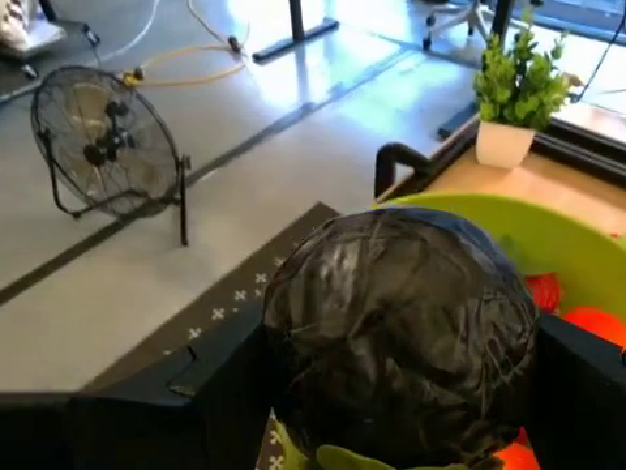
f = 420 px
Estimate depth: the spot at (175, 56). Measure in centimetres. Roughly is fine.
278 cm.
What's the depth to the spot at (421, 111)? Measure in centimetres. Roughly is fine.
219 cm.
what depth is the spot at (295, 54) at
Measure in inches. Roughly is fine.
107 in.
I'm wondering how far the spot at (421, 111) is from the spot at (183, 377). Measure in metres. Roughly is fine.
2.31 m.
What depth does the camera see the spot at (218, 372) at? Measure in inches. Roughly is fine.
3 in.
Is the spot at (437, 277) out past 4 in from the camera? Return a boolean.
False
